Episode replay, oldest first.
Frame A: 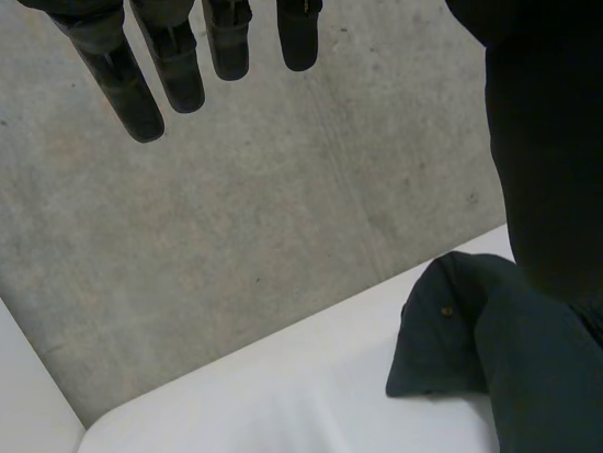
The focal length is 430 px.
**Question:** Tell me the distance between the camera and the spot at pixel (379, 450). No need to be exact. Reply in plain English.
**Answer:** The range from the camera to the spot at pixel (379, 450) is 42 centimetres.

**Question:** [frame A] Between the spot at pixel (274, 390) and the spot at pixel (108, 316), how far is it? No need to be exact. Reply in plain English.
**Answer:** The segment joining the spot at pixel (108, 316) and the spot at pixel (274, 390) has a length of 30 centimetres.

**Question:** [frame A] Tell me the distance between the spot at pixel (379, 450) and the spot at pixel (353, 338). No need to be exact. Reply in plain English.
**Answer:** distance from the spot at pixel (379, 450) to the spot at pixel (353, 338) is roughly 22 centimetres

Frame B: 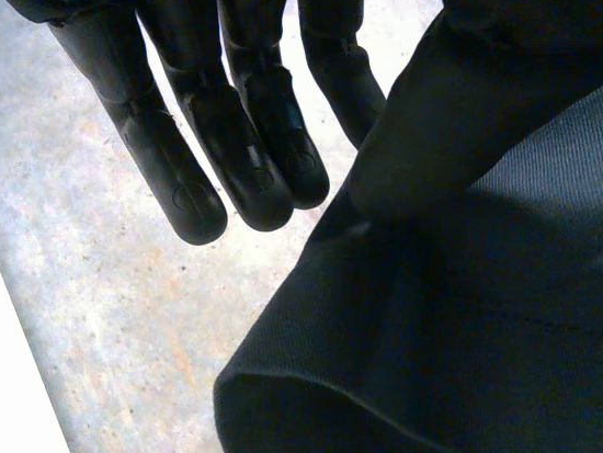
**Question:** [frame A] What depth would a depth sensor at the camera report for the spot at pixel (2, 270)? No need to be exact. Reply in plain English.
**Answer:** From the look of it, the spot at pixel (2, 270) is 65 centimetres from the camera.

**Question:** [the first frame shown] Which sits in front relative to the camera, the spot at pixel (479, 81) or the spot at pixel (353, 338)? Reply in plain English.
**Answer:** Depth-wise, of the spot at pixel (479, 81) and the spot at pixel (353, 338), the nearer is the spot at pixel (353, 338).

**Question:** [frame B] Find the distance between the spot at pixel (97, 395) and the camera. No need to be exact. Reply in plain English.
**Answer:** The range from the camera to the spot at pixel (97, 395) is 74 centimetres.

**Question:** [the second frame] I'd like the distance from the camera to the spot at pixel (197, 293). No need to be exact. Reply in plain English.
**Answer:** The photo places the spot at pixel (197, 293) at a depth of 79 centimetres.

